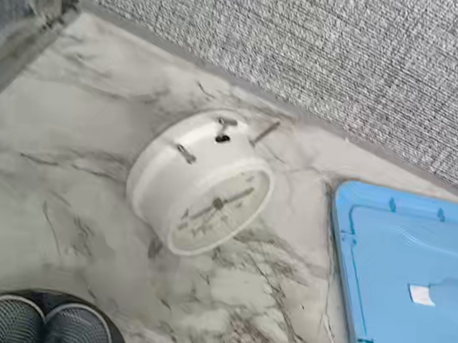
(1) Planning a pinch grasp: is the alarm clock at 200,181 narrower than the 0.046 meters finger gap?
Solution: Nope.
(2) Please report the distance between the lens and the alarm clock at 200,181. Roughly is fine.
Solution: Approx. 0.29 meters.
